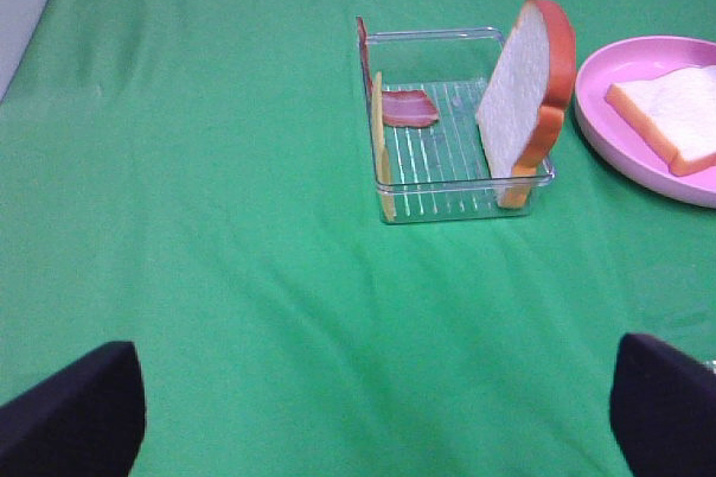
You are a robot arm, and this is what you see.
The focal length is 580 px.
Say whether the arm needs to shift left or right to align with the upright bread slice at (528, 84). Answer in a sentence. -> Relative to my fingers, the upright bread slice at (528, 84) is on my right.
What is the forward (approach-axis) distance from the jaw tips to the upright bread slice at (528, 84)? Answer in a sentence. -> To be level with the upright bread slice at (528, 84), the gripper must still advance 32.3 centimetres.
